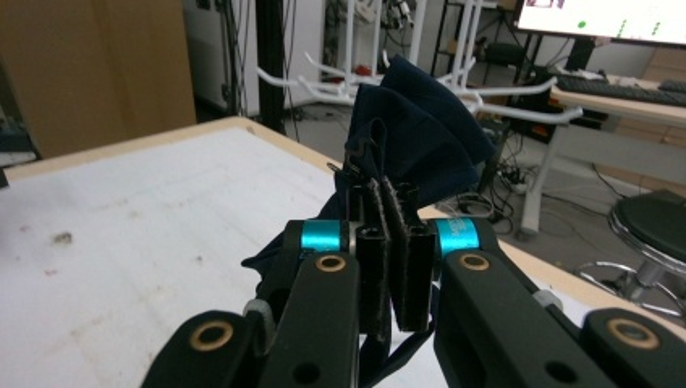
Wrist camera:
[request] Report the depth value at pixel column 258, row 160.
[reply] 58.7 centimetres
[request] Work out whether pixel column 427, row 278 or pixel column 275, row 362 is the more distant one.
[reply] pixel column 427, row 278
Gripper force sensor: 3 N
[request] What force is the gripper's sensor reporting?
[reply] The gripper's force sensor reads 3 N.
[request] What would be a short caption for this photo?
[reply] Robot gripper holding dark cloth
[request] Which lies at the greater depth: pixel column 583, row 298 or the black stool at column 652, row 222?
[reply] the black stool at column 652, row 222
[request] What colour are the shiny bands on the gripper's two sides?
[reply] Bright turquoise blue
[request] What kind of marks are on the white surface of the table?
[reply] Small brownish stains and smudges
